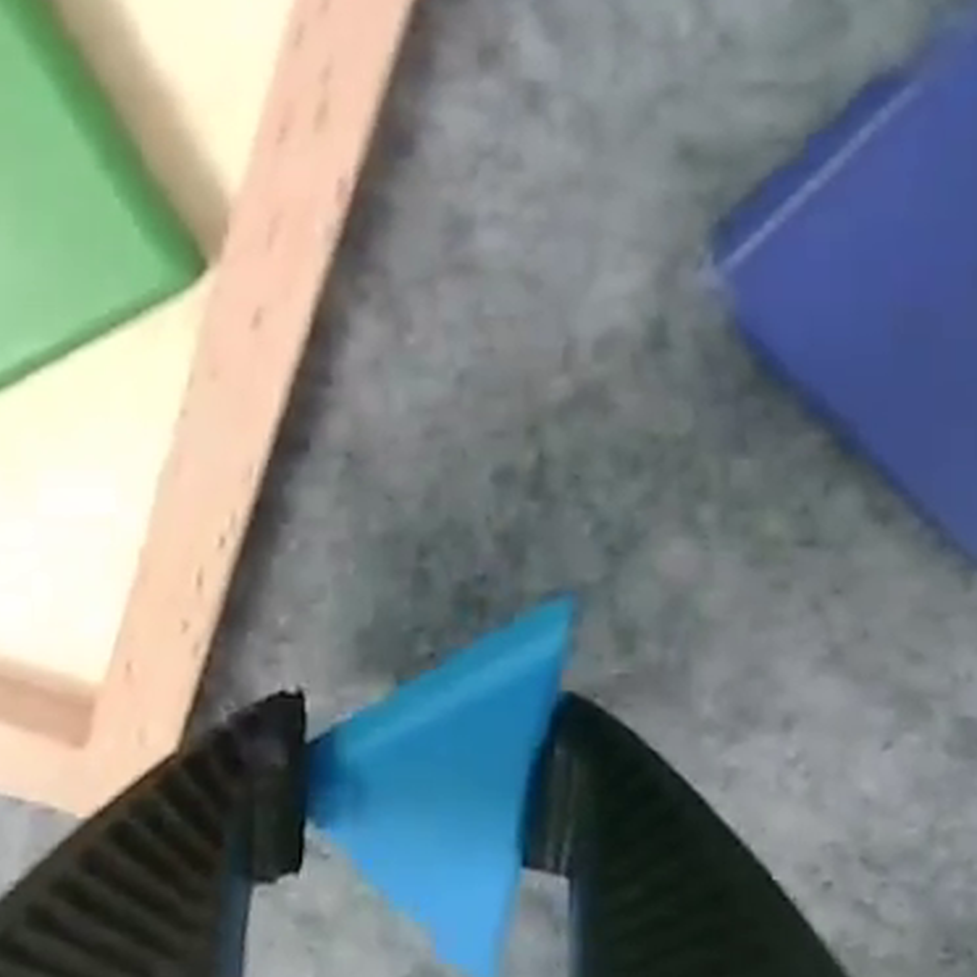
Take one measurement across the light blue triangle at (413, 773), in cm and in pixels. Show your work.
Actual size ≈ 2.2 cm
Endpoints: (314, 753), (530, 797)
Size in the image = √((530 − 314)² + (797 − 753)²) = 220 px
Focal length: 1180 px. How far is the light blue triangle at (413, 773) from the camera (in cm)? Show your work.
Distance from the camera = focal length × actual size / size in the image = 1180 × 2.2 / 220 = 11.8 cm
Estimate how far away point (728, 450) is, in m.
0.125
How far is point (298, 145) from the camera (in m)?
0.106
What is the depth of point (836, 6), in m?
0.108
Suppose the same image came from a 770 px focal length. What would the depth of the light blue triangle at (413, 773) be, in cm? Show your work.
Distance from the camera = focal length × actual size / size in the image = 770 × 2.2 / 220 = 7.7 cm
